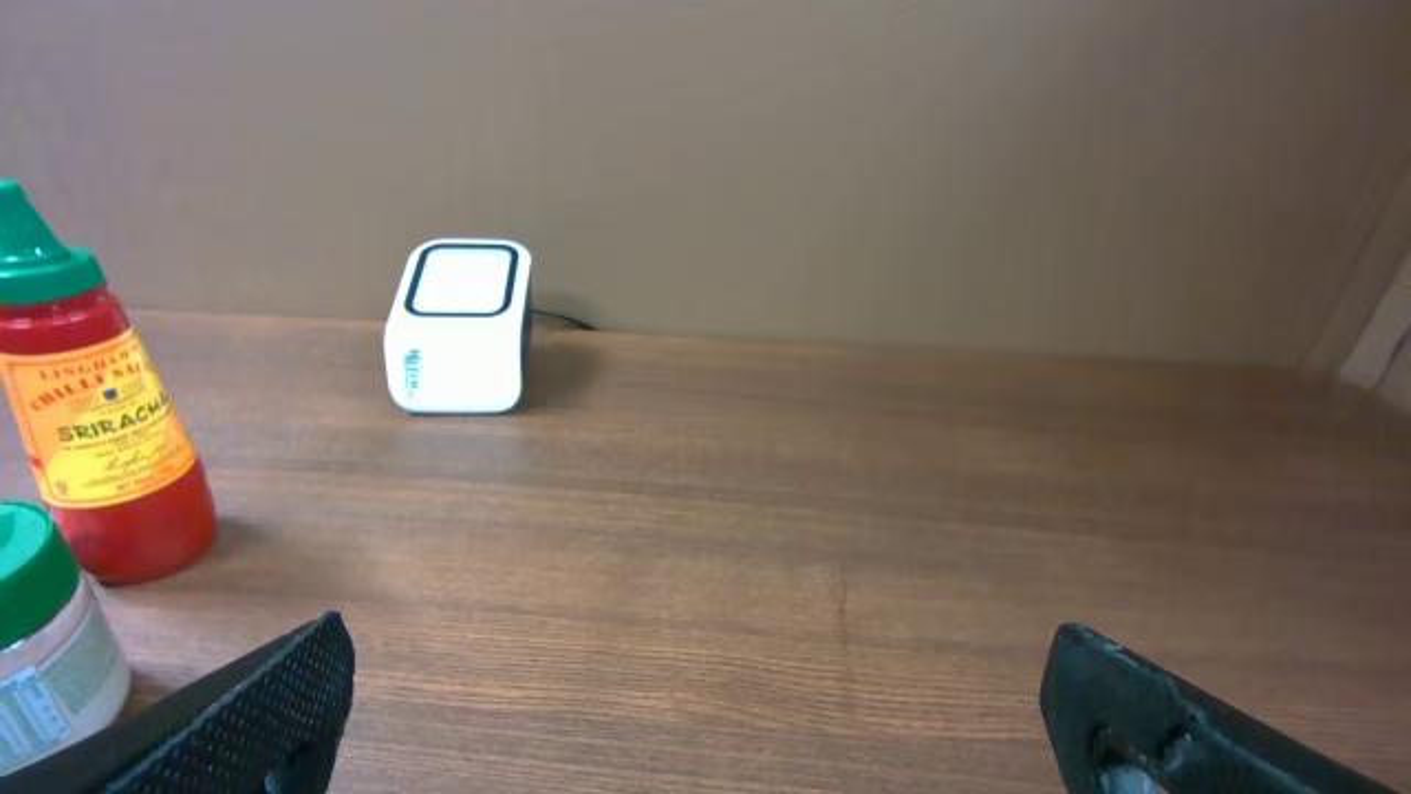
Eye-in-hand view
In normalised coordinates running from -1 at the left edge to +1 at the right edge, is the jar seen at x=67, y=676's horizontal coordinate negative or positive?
Negative
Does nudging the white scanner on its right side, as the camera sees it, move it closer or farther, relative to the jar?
Closer
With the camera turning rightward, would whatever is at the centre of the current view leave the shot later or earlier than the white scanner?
Later
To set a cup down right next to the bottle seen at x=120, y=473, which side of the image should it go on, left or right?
Left
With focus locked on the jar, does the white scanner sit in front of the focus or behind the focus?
Behind the focus
